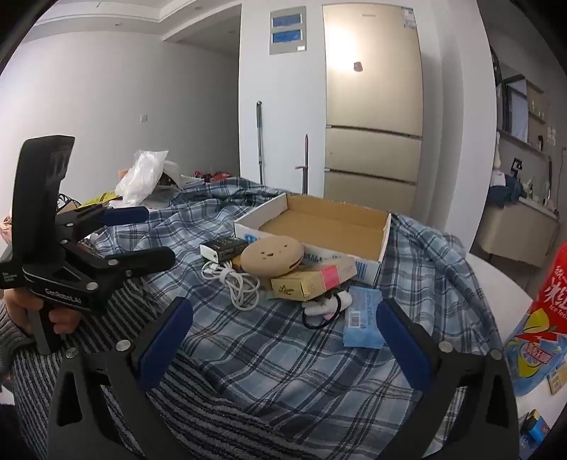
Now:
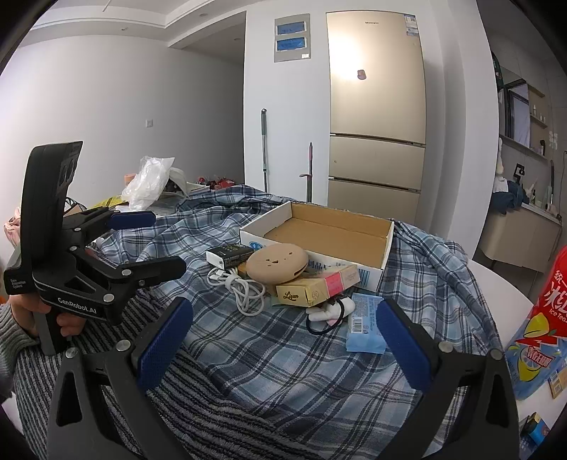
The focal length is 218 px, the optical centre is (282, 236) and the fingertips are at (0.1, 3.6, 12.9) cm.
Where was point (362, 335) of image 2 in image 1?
[359, 330]
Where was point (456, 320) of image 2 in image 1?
[455, 314]
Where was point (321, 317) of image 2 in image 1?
[318, 311]
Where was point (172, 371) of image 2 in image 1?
[167, 370]
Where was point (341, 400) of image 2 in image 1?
[338, 396]
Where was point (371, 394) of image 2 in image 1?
[370, 391]
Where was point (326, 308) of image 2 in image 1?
[322, 302]
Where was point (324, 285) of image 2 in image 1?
[320, 278]
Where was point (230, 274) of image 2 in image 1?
[224, 268]
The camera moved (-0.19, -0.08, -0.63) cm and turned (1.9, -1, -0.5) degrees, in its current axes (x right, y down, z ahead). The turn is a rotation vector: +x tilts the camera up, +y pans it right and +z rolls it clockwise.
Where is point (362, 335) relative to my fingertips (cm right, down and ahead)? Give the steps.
Same point in image 1: (359, 330)
Lens distortion: too large to triangulate
Estimated depth ~ 18.8 cm
Right of the camera ~ 7.8 cm
Down from the camera ~ 9.7 cm
Offset = (right, down, depth) - fingertips = (7.8, 9.7, 18.8) - (0.1, 3.6, 12.9) = (7.7, 6.1, 5.9) cm
Is that point where the fingertips would close? no
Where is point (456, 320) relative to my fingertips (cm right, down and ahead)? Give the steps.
Same point in image 1: (455, 314)
Lens distortion: too large to triangulate
Estimated depth ~ 19.8 cm
Right of the camera ~ 22.5 cm
Down from the camera ~ 10.9 cm
Offset = (right, down, depth) - fingertips = (22.5, 10.9, 19.8) - (0.1, 3.6, 12.9) = (22.4, 7.3, 6.9) cm
Is that point where the fingertips would close? no
